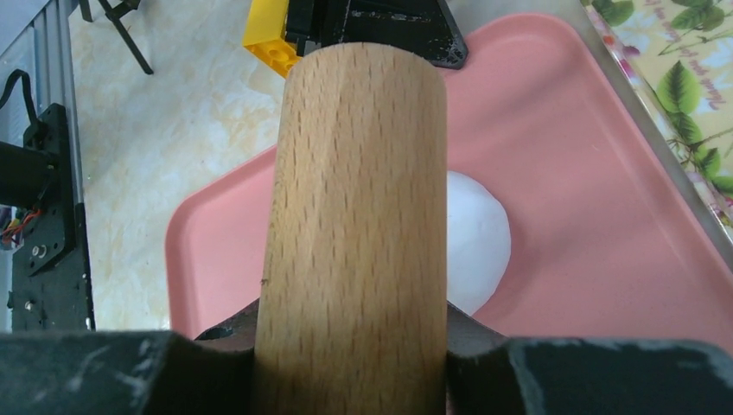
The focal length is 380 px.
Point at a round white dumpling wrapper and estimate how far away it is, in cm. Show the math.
Position in the image: (480, 238)
Edges: (478, 183), (478, 308)
Size in the image = 308 - 183 = 125 px
Real size ~ 5.8 cm
Distance from the camera = focal length * real size / size in the image = 380 * 5.8 / 125 = 17.6 cm
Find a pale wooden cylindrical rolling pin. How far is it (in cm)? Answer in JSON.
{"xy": [347, 242], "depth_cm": 6.5}
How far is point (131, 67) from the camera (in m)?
0.399
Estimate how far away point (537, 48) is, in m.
0.203
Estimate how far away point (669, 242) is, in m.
0.160
